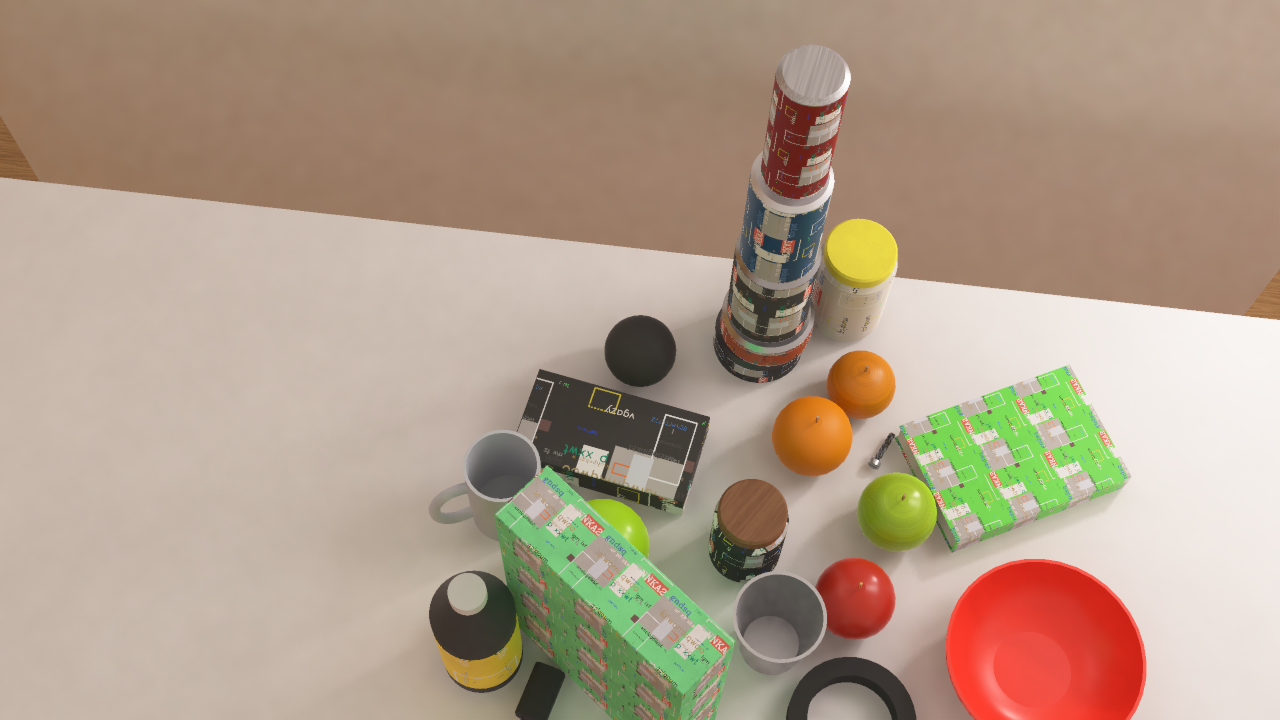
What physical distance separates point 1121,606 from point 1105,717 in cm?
9.4

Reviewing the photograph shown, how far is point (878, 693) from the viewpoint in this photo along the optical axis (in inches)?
54.61

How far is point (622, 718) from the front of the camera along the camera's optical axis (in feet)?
4.397

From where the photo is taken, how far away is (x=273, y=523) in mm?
1449

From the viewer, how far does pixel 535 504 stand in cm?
116.8

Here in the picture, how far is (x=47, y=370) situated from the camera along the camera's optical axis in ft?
4.954

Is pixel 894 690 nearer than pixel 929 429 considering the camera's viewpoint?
Yes

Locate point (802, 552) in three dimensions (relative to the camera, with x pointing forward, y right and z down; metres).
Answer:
(1.446, 0.146, 0.173)

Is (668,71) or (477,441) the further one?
(668,71)

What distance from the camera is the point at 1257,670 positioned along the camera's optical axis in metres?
1.407

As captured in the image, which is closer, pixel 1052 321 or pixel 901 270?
pixel 1052 321

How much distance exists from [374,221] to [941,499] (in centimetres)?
60.9

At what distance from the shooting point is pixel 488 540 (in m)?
1.446

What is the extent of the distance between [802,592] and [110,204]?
30.71 inches

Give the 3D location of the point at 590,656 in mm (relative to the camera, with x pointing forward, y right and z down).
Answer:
(1260, -39, 232)

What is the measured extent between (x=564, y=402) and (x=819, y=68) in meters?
0.451

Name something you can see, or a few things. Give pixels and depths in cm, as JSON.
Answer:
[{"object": "book", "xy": [1012, 457], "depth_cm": 146.0}, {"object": "jar", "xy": [748, 530], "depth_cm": 134.5}]

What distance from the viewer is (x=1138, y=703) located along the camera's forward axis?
4.391 feet
